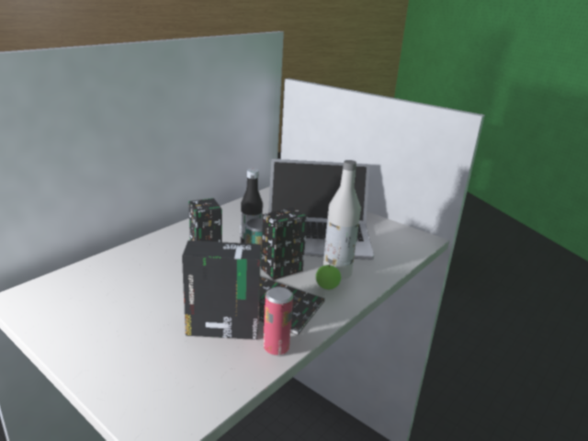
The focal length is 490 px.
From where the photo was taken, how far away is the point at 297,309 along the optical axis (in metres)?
1.115

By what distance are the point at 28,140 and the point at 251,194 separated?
546 mm

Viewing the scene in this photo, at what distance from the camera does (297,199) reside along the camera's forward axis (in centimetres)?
152.3

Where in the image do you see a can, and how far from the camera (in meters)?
[277,321], 0.943 meters

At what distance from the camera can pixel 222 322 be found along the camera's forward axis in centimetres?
100.3

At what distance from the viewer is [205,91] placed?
146.5 cm

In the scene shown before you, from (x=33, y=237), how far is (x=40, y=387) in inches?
18.06

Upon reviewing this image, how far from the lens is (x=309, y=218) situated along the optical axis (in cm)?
152.6

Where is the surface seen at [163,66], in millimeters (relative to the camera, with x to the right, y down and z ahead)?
(-357, -420, 1319)

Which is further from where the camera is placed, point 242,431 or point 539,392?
point 539,392

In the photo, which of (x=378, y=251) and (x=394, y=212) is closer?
(x=378, y=251)

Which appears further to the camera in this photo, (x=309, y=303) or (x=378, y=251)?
(x=378, y=251)

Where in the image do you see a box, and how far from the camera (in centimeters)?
[283, 243], 119.8 centimeters

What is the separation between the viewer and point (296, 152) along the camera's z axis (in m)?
1.756

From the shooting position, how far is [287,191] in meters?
1.522

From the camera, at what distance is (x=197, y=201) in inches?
46.61

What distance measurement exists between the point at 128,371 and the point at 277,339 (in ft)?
0.959

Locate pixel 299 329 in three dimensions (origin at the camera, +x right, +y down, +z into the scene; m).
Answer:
(0.012, 0.232, 1.051)

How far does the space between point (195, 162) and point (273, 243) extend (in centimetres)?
48.4

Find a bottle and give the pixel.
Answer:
(343, 223)
